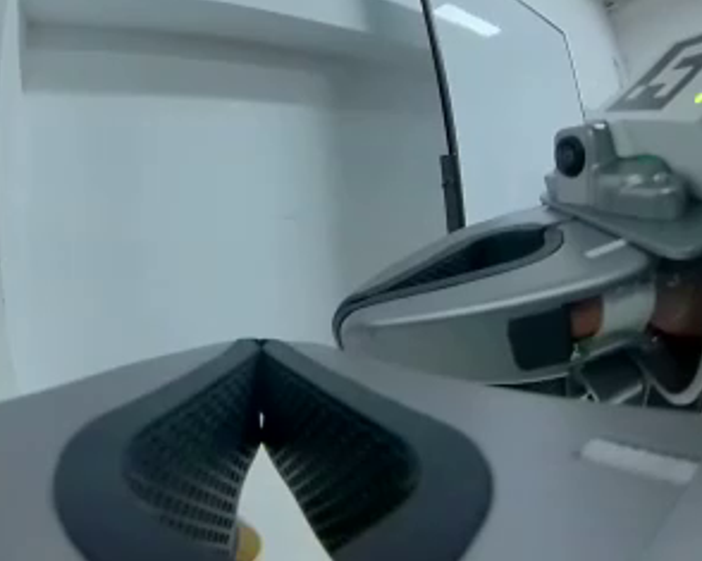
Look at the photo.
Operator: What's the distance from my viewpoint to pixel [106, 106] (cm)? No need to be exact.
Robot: About 52 centimetres
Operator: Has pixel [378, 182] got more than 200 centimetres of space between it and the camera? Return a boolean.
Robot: False
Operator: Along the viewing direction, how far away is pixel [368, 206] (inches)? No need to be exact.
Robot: About 39 inches
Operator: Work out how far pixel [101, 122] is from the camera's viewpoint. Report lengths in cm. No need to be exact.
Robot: About 52 centimetres
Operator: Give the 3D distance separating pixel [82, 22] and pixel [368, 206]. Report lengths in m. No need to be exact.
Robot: About 0.84 metres
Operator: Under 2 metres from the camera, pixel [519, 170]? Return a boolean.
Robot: True
